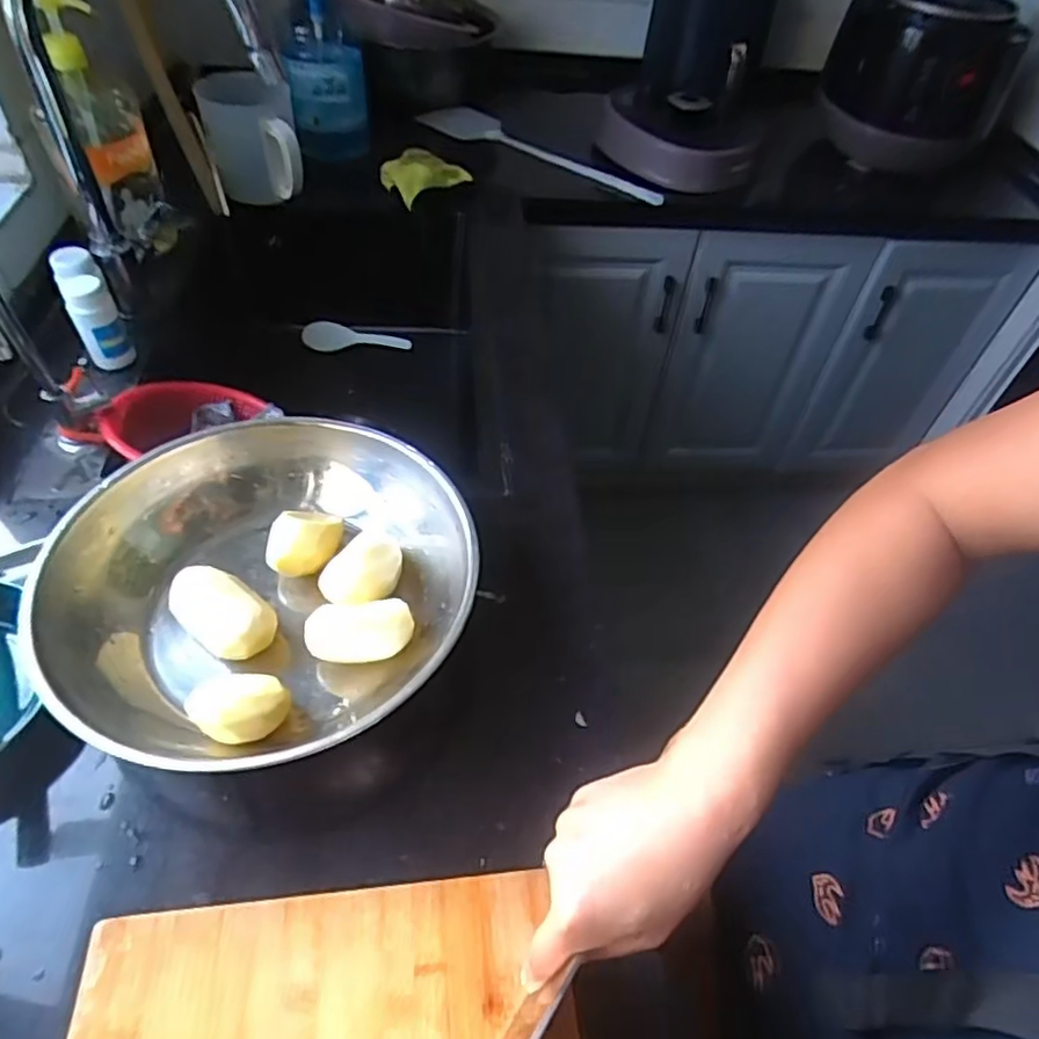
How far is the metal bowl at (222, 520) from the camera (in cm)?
54.3
